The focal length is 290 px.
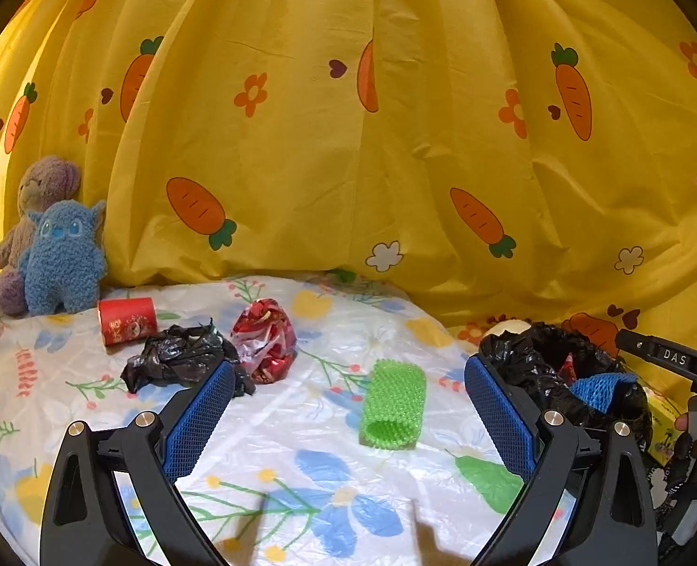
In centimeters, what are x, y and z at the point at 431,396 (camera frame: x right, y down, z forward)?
(9.3, 12.9, 29.6)

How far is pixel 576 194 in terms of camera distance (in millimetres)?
365

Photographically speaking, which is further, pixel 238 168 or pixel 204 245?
pixel 204 245

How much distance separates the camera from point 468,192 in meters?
0.489

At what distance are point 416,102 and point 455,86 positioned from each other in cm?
8.9

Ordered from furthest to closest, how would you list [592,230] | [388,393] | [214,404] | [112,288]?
[112,288] > [592,230] > [388,393] > [214,404]

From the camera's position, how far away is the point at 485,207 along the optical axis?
47.7 cm

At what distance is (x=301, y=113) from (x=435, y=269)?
0.383 metres

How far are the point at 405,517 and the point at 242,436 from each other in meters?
0.151

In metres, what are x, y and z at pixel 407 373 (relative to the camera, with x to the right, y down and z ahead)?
(0.065, 0.099, 0.299)

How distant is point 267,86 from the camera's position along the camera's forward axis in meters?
0.372

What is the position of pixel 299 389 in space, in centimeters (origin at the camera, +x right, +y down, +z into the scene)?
(-5.2, 11.4, 28.8)

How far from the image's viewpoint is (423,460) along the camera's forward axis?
0.208 m

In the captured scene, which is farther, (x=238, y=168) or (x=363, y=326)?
(x=238, y=168)

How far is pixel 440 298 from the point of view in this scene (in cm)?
59.4

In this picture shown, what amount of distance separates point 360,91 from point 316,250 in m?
0.267

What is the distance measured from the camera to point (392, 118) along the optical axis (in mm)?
462

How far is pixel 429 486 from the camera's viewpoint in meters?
0.181

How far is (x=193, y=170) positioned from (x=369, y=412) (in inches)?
18.93

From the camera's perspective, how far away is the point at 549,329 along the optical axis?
352 millimetres

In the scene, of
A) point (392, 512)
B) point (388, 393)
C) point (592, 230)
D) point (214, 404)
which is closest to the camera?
point (214, 404)

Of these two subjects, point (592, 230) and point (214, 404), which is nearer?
point (214, 404)

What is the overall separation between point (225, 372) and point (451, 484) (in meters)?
0.203
